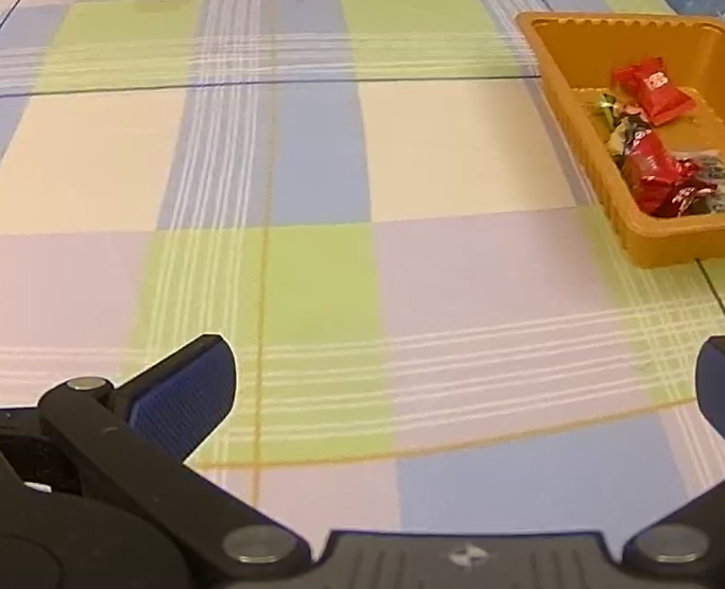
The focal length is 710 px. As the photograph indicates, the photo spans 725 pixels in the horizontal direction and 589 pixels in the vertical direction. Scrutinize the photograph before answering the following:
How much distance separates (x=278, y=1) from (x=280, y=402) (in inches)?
18.31

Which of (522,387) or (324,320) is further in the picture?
(324,320)

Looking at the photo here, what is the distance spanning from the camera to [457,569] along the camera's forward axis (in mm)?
62

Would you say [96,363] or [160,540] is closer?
[160,540]

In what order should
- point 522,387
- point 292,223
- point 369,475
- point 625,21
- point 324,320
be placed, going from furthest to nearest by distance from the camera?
point 625,21 > point 292,223 > point 324,320 > point 522,387 > point 369,475

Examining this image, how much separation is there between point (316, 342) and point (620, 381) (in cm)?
17.6

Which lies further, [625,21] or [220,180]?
[625,21]

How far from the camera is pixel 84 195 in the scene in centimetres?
48.6

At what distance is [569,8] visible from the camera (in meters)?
0.691

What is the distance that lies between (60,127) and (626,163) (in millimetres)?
441

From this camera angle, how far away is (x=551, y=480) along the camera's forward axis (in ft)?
1.144

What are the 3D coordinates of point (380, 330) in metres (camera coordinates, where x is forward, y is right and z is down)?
(0.415, 0.010, 0.021)

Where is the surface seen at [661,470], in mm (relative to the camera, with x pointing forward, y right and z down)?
(349, 155, 99)

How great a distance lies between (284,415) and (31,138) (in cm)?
33.0

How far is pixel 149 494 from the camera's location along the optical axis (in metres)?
0.074

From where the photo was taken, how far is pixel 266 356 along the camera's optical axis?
0.401m

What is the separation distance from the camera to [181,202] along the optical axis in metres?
0.484

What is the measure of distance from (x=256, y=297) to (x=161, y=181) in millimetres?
134

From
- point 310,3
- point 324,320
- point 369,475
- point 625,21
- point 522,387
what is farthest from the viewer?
point 310,3

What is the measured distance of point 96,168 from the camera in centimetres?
50.6

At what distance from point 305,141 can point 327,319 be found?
0.174 meters

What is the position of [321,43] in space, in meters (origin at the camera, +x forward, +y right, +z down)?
(0.626, -0.041, -0.229)

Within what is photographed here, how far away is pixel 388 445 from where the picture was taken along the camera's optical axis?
36.5 cm
